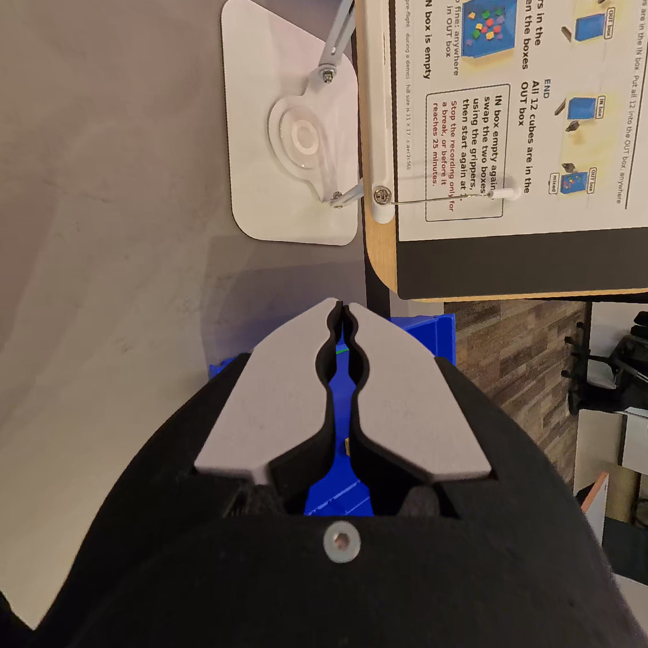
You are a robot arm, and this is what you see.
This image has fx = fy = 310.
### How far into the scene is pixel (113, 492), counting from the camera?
It's about 63 millimeters away.

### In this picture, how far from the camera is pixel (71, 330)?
The depth is 265 millimeters.

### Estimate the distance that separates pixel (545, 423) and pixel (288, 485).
The distance is about 4109 millimeters.

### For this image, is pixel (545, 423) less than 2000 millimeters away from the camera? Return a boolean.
False

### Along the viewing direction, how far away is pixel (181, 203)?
300 millimeters or so.

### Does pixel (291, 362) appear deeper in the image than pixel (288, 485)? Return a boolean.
True

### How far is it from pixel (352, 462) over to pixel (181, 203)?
Close to 301 millimeters.

